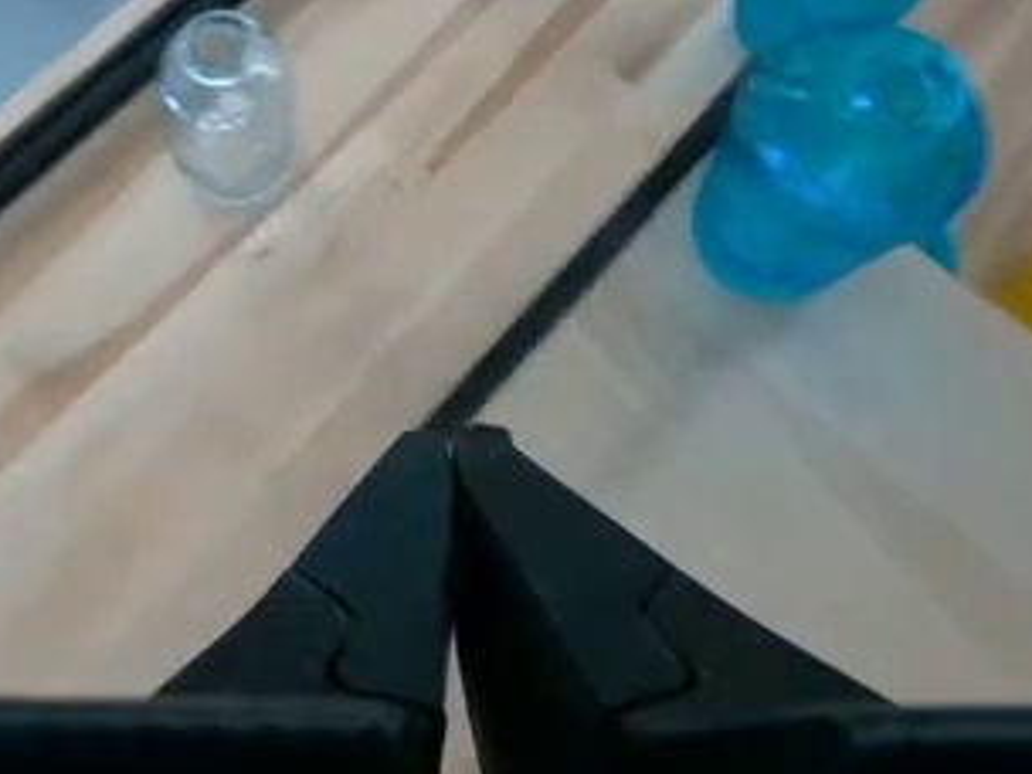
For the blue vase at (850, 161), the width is 0.082 m.
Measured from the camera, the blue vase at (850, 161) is 0.304 m away.
